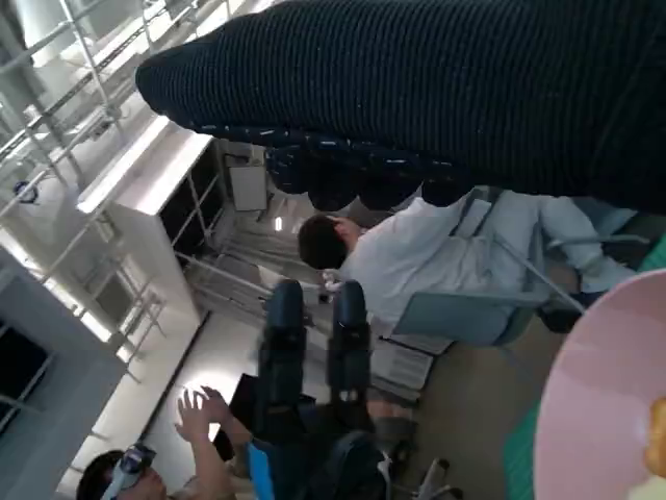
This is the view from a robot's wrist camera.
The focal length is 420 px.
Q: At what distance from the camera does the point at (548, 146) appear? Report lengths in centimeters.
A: 7.9 cm
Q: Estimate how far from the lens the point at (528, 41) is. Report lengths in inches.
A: 3.0 in
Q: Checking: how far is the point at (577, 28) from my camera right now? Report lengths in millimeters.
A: 71 mm
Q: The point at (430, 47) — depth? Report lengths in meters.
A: 0.081 m
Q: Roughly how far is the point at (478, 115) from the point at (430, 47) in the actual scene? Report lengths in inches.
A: 0.6 in
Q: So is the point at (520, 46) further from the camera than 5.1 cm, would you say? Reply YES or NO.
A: YES
